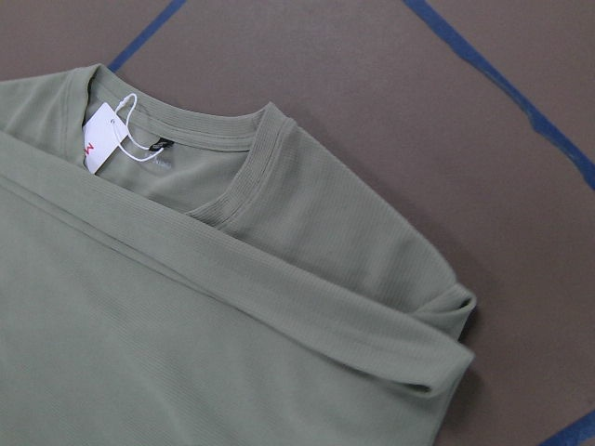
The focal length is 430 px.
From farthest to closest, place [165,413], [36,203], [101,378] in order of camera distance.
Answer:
[36,203] → [101,378] → [165,413]

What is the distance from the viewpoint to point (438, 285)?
0.260 m

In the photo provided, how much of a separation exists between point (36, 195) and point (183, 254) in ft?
0.520

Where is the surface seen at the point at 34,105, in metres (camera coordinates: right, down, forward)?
(-0.233, -0.103, 0.379)

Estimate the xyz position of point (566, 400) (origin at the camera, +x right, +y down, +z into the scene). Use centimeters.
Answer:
(14.5, 9.7, 23.2)

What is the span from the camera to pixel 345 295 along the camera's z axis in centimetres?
26.4

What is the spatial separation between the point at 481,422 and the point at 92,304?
285mm

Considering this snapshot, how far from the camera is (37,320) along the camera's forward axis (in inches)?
13.86

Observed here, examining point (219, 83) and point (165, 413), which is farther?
point (219, 83)

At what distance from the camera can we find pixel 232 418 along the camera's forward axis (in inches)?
11.26

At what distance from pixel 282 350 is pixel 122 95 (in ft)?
0.789

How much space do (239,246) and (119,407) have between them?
15.2 cm

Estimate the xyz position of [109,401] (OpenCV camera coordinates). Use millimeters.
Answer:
(-141, 134, 319)

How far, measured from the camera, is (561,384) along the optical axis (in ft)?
0.766

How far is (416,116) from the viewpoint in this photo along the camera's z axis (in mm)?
277

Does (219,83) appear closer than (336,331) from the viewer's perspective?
No

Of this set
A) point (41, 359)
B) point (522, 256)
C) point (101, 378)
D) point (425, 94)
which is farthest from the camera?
point (41, 359)

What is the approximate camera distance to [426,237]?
10.45 inches

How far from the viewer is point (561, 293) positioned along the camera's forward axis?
239 millimetres

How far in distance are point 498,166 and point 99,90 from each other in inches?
12.23

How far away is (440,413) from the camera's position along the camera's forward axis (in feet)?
0.821

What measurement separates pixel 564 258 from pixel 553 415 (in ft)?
0.282

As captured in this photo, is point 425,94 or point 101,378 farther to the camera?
point 101,378
